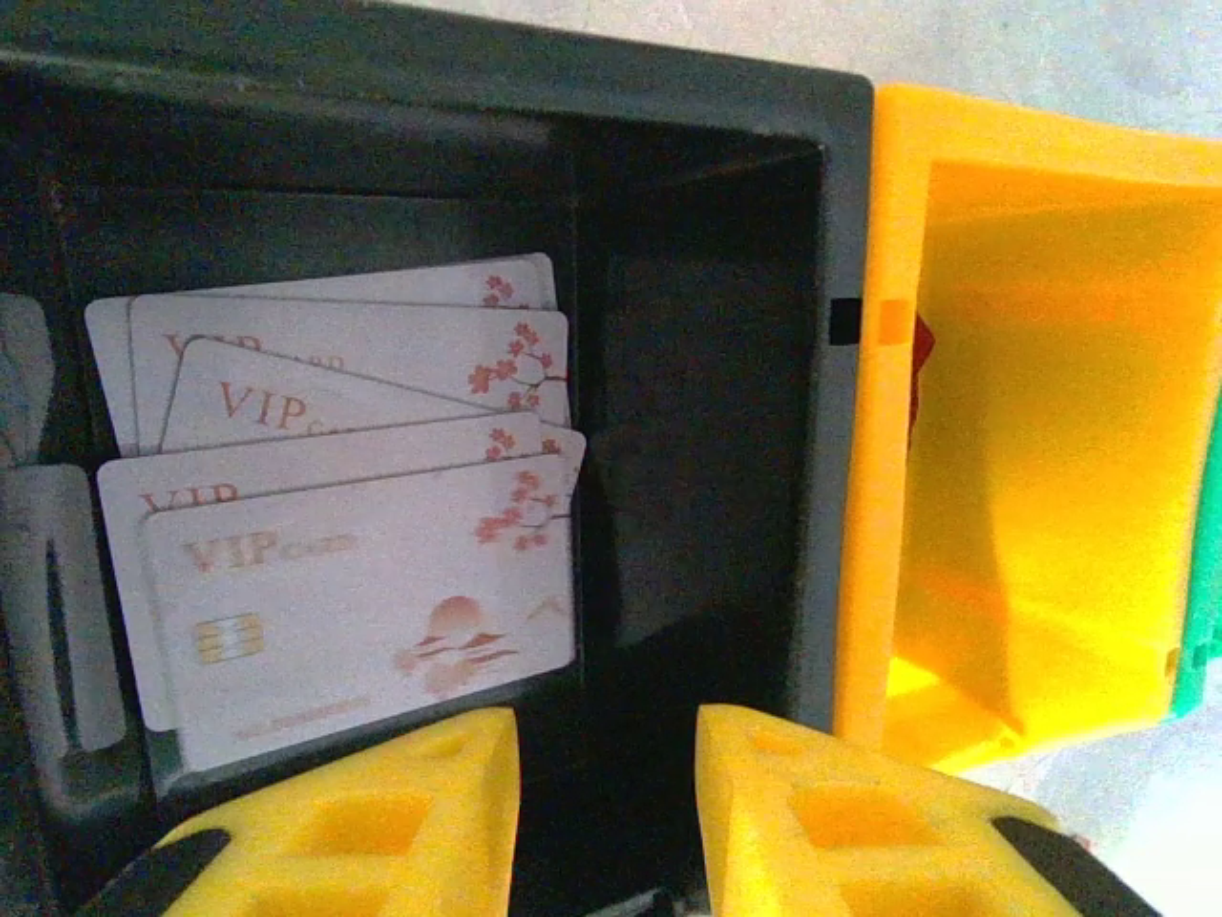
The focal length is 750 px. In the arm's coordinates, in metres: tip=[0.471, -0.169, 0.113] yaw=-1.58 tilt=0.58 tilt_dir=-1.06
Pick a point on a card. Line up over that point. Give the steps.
Card: pixel (319, 612)
Going straight down, the gripper lands at: (416, 566)
Error right in the image ≈ -0.021 m
Error up in the image ≈ -0.007 m
Image right, in the arm's axes = (cos(yaw), sin(yaw)) = (cos(-1.58), sin(-1.58)) = (-0.009, -1.000)
Image up, in the arm's axes = (-sin(yaw), cos(yaw)) = (1.000, -0.009)
Move = error right × image right + error up × image up = -0.021 × (-0.009, -1.000) + (-0.007) × (1.000, -0.009) = (-0.007, 0.021) m
Target = tip + move = (0.471, -0.169) + (-0.007, 0.021) = (0.464, -0.148) m
Length of the move = √((-0.007)² + 0.021²) = 0.022 m
Lined up before the move (within 0.02 m)? 0.022 ≥ 0.02, so no
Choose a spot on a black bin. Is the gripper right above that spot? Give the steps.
Black bin: pixel (117, 167)
Going straight down, the gripper lands at: (416, 566)
Error right in the image ≈ -0.049 m
Error up in the image ≈ 0.078 m
Image right, in the arm's axes = (cos(yaw), sin(yaw)) = (cos(-1.58), sin(-1.58)) = (-0.009, -1.000)
Image up, in the arm's axes = (-sin(yaw), cos(yaw)) = (1.000, -0.009)
Move = error right × image right + error up × image up = -0.049 × (-0.009, -1.000) + 0.078 × (1.000, -0.009) = (0.078, 0.048) m
Target = tip + move = (0.471, -0.169) + (0.078, 0.048) = (0.549, -0.121) m
Length of the move = √(0.078² + 0.048²) = 0.092 m
Lined up (within 0.02 m)? 0.092 ≥ 0.02, so no
